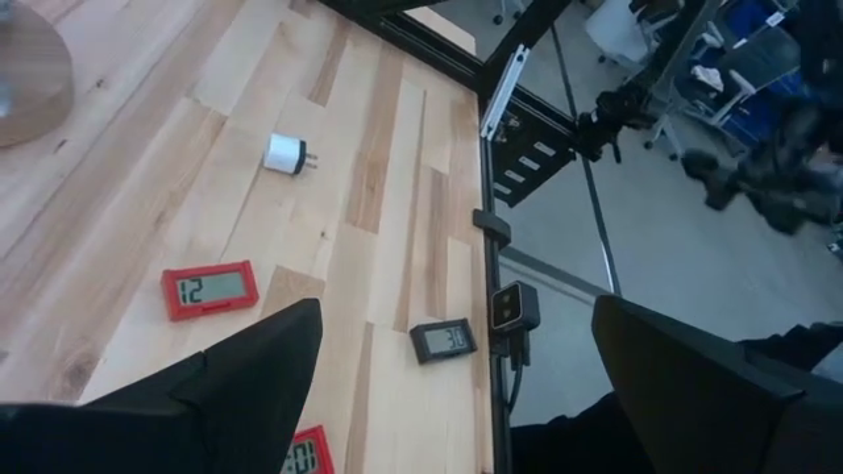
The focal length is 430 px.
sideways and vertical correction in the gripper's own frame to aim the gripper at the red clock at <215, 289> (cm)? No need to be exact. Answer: left by 17, down by 9
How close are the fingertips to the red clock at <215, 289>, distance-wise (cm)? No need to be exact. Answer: 28
